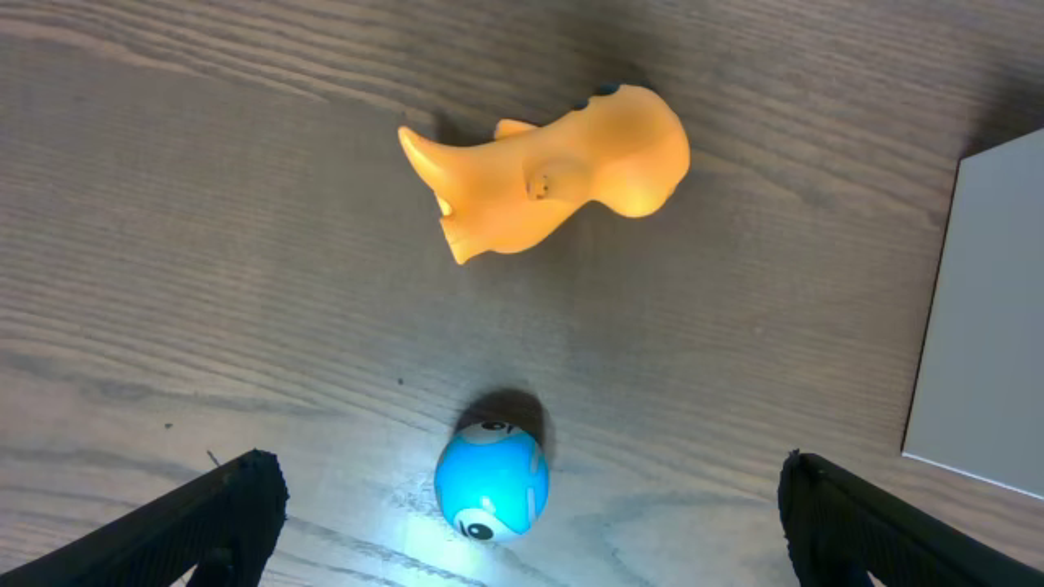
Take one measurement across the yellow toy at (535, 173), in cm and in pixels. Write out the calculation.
True span: about 13.0 cm
Edges: (435, 194), (686, 144)
Span in pixels = sqrt((686 - 435)^2 + (194 - 144)^2) = 256 px
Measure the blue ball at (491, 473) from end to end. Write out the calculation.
True span: about 5.5 cm
Edges: (491, 423), (491, 540)
Span in pixels = 540 - 423 = 117 px
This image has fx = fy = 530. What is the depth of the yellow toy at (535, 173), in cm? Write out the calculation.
Depth = focal length * true span / span in pixels = 530 * 13.0 / 256 = 26.9 cm
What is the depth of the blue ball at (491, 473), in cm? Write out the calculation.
Depth = focal length * true span / span in pixels = 530 * 5.5 / 117 = 24.9 cm
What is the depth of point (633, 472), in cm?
30.9
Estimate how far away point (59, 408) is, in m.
0.305
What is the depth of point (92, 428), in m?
0.305
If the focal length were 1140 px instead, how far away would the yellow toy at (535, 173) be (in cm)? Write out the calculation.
Depth = focal length * true span / span in pixels = 1140 * 13.0 / 256 = 57.9 cm
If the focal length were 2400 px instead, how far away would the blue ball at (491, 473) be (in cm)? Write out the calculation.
Depth = focal length * true span / span in pixels = 2400 * 5.5 / 117 = 112.8 cm
